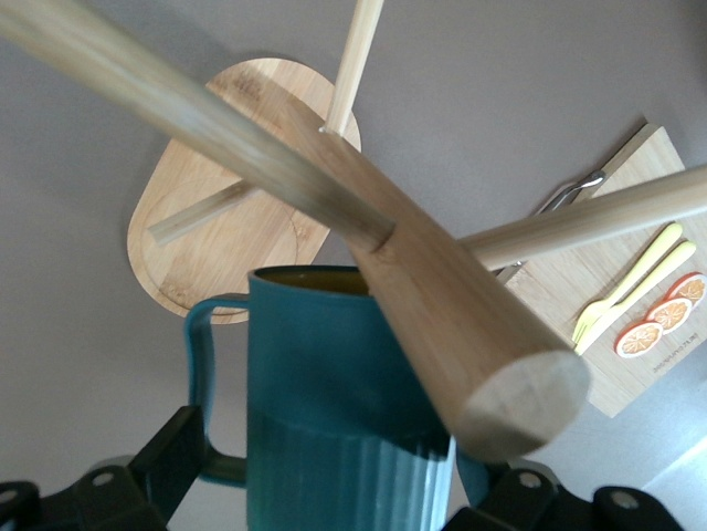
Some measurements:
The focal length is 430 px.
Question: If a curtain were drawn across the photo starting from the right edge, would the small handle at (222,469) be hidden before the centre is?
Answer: no

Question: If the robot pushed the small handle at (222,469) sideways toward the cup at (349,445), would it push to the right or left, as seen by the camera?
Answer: right

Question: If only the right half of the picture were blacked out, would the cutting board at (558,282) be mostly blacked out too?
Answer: yes

